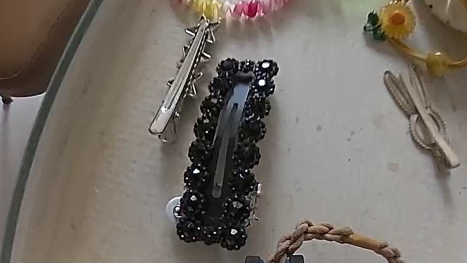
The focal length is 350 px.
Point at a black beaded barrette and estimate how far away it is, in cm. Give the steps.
Pixel: (217, 202)
Endpoints: (191, 144), (260, 156)
Size in the image = √((260 − 191)² + (156 − 144)²) = 70 px
Physical size ≈ 2.8 cm
Distance = focal length × physical size / size in the image = 350 × 2.8 / 70 = 14.0 cm
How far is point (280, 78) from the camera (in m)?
0.154
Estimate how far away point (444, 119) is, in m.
0.157
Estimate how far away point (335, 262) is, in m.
0.145
